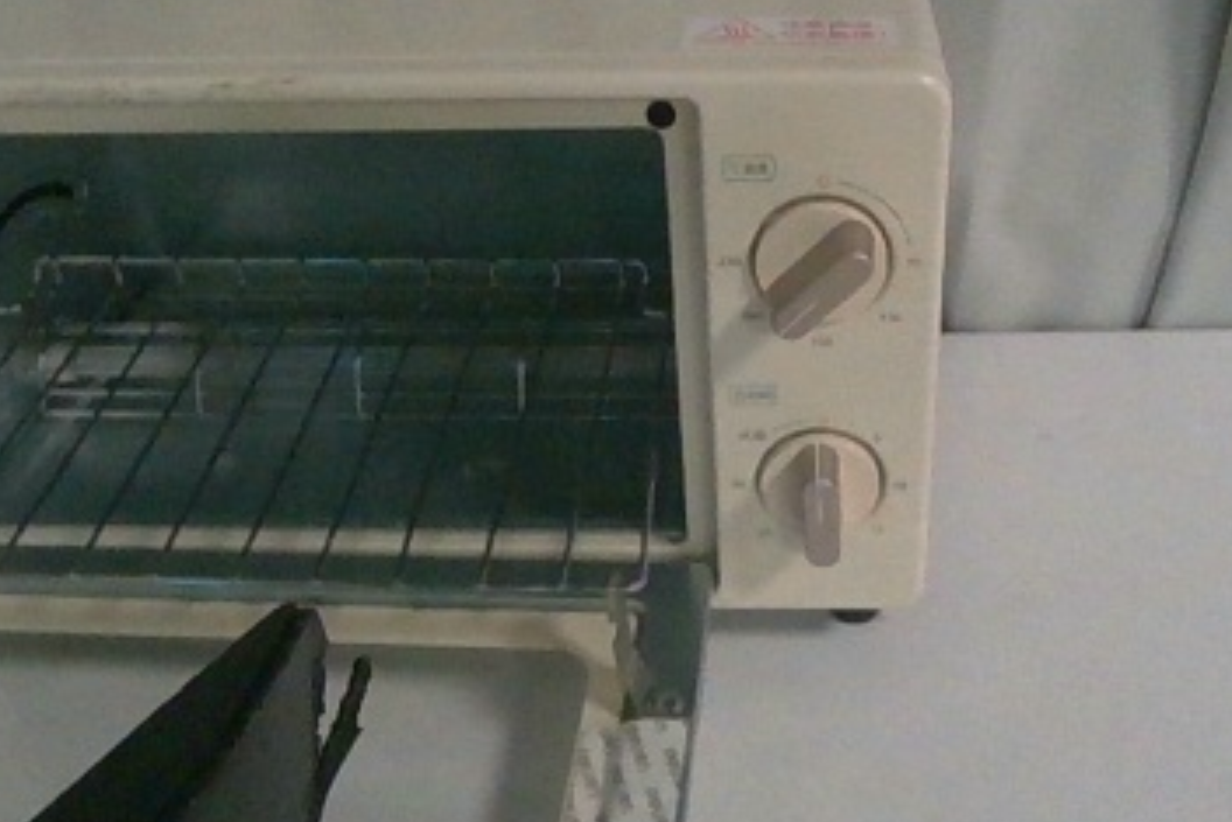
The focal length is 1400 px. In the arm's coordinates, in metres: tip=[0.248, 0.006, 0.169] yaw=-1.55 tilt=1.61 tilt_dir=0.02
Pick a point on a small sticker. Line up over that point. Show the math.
Small sticker: pixel (712, 33)
Going straight down, the gripper lands: below the picture
Error right in the picture: about -0.012 m
Error up in the picture: about 0.263 m
Picture right, in the arm's axes = (cos(yaw), sin(yaw)) = (cos(-1.55), sin(-1.55)) = (0.021, -1.000)
Picture up, in the arm's axes = (-sin(yaw), cos(yaw)) = (1.000, 0.021)
Move = error right * picture right + error up * picture up = -0.012 * (0.021, -1.000) + 0.263 * (1.000, 0.021) = (0.263, 0.018) m
New position = tip + move = (0.248, 0.006) + (0.263, 0.018) = (0.511, 0.024) m
Distance to move = sqrt(0.263^2 + 0.018^2) = 0.264 m
Already lined up (within 0.02 m)? 0.264 >= 0.02, so no
